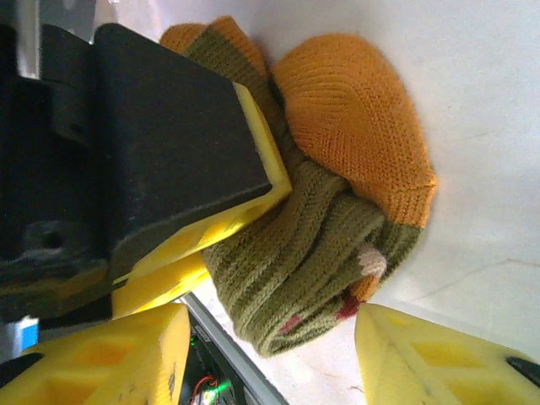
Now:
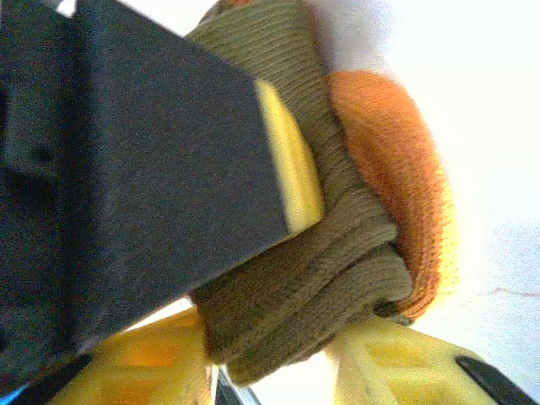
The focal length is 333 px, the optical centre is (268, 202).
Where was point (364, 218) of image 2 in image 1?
moved
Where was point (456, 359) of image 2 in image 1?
on the gripper
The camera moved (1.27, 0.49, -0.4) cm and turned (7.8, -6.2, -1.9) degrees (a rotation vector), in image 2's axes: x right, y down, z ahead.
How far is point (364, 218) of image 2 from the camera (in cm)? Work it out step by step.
In image 1: it moved, so can't triangulate
Depth ≈ 7.7 cm
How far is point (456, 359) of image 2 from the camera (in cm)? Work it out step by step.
In image 1: it moves with the camera, so can't triangulate
Depth ≈ 6.3 cm
